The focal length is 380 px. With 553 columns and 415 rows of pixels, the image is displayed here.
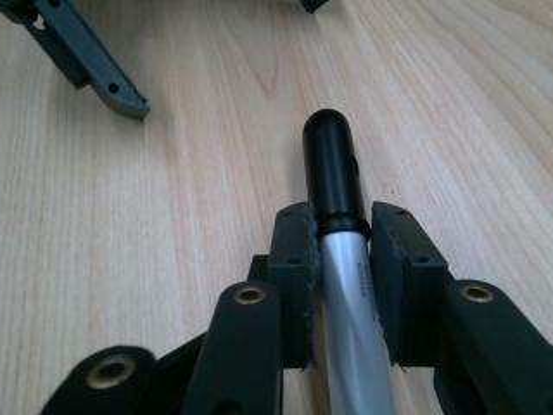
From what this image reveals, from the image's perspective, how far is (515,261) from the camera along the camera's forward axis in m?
0.106

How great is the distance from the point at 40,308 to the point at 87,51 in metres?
0.079

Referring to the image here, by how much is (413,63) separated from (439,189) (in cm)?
6.1

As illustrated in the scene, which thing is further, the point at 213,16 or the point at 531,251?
the point at 213,16

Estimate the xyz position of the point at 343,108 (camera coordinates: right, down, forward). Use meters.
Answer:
(0.025, -0.038, 0.141)

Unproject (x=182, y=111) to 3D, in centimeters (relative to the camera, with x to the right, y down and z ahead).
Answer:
(-3.6, -3.7, 14.7)

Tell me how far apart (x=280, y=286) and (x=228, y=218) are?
2.16 inches

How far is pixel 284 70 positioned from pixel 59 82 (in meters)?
0.091

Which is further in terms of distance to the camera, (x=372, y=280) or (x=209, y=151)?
(x=209, y=151)

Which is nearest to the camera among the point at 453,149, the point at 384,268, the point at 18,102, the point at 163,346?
the point at 384,268

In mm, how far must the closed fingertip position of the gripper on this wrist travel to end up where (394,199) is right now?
25

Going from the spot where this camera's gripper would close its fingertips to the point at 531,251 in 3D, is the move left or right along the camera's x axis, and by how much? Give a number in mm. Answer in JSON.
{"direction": "right", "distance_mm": 59}

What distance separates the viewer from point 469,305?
6.1 cm

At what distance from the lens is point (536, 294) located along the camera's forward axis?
101 millimetres

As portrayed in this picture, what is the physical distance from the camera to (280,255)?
7.4cm

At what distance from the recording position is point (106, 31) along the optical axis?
0.569ft

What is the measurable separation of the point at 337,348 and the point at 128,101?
0.345 ft

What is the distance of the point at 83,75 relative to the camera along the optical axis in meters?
0.126

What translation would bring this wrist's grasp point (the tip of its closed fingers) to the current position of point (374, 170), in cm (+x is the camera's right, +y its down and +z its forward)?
(1.4, -2.1, 1.5)

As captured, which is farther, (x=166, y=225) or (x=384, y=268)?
(x=166, y=225)

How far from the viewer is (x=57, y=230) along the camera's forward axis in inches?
4.94

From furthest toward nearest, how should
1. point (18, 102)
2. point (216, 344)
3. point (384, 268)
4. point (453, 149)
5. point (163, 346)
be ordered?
1. point (18, 102)
2. point (453, 149)
3. point (163, 346)
4. point (384, 268)
5. point (216, 344)

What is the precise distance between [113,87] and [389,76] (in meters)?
0.102

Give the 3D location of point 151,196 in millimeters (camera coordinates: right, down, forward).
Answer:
(-41, -4, 129)

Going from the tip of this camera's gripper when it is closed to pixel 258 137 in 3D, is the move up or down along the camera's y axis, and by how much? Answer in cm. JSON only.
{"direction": "up", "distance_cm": 3.4}

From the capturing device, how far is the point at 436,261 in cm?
6.8

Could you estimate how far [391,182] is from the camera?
0.405ft
